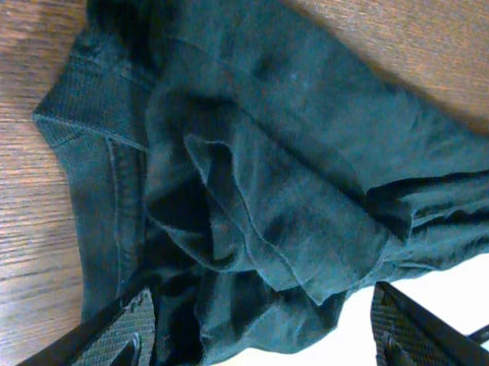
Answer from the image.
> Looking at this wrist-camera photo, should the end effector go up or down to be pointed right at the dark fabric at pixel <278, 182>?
up
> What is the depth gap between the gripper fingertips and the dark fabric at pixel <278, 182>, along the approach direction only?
4 centimetres
